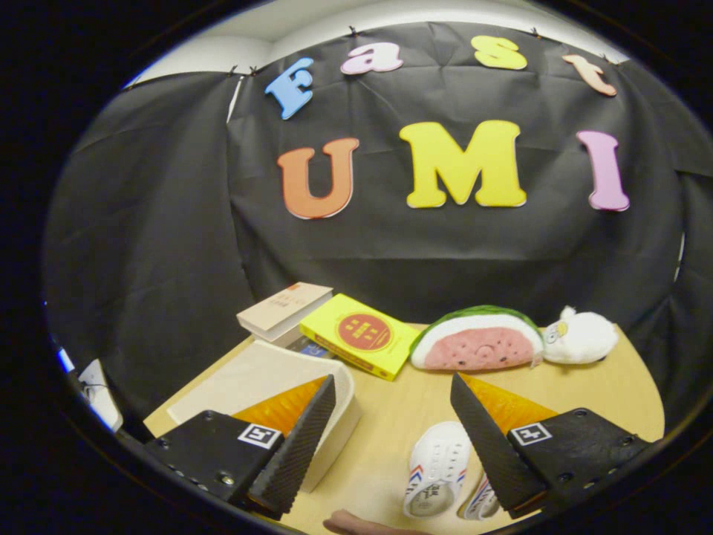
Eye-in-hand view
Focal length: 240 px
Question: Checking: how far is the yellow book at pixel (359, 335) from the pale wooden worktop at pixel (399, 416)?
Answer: Roughly 22.8 centimetres

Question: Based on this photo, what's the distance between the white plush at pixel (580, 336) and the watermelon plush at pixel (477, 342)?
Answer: Roughly 23.4 centimetres

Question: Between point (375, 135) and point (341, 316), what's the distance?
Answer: Roughly 63.1 centimetres

